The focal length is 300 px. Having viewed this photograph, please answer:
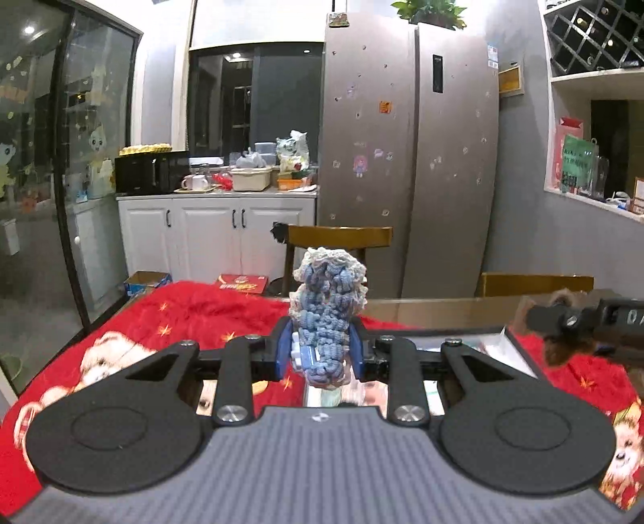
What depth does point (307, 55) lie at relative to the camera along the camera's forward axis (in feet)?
6.068

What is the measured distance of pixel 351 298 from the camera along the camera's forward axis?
0.143 m

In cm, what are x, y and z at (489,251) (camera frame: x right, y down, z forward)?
(95.3, -1.4, 153.3)

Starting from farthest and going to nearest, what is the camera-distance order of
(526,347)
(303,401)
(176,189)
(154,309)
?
(176,189), (154,309), (526,347), (303,401)

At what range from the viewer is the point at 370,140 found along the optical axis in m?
1.301

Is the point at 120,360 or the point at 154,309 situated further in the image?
the point at 154,309

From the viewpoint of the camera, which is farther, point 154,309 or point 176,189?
point 176,189

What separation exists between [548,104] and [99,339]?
5.662 feet

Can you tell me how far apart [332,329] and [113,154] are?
2.321 meters

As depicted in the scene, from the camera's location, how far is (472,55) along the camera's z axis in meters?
1.150

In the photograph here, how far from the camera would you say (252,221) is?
5.815 feet

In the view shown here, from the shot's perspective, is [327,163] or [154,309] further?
[327,163]

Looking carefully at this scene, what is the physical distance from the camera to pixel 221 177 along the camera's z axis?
6.106 feet

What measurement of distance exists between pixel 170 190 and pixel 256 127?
2.531ft

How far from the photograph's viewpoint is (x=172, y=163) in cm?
173.7

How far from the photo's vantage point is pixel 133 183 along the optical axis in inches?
66.01

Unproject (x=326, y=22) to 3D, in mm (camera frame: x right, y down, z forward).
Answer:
(20, -1079, 1107)

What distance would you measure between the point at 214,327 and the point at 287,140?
161.7 cm

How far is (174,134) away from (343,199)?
57.70 inches

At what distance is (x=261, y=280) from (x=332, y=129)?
100.7 centimetres

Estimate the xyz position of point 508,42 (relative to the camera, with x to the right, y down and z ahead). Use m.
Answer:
(1.037, -1.175, 1.120)

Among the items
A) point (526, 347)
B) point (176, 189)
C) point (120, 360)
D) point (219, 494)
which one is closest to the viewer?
point (219, 494)

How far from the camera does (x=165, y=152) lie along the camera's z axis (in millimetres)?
1661
